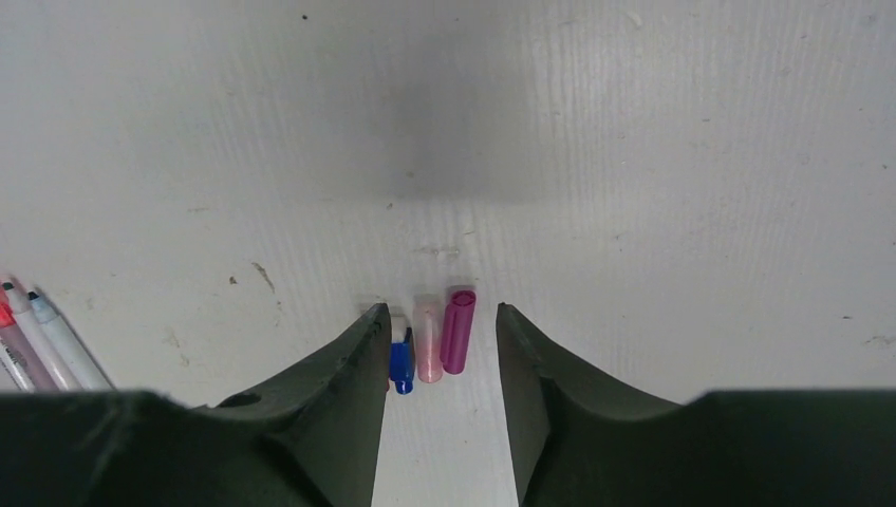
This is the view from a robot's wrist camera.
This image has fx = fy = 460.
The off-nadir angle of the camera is 26 deg.
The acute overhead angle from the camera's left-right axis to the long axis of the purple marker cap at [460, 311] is 83 deg.
